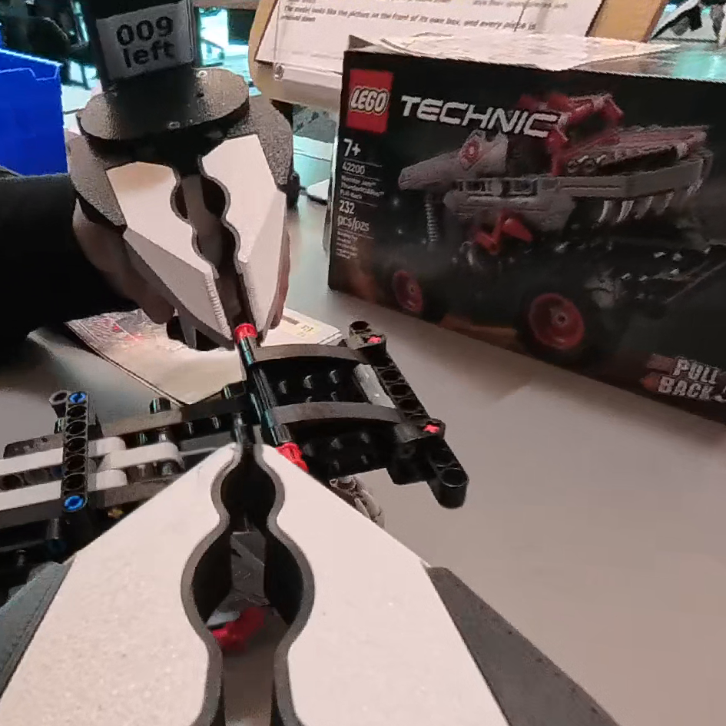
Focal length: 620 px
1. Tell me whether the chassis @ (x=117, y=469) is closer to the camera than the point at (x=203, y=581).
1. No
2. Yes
1.
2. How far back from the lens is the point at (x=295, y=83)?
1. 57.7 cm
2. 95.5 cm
1.
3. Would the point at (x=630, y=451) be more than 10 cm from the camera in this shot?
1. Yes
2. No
1.
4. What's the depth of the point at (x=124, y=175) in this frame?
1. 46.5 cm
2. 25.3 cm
2.
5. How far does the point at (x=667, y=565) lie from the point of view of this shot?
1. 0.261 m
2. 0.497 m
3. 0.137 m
1.
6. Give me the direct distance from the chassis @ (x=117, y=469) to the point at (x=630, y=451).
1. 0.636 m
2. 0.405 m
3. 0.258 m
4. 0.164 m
3.
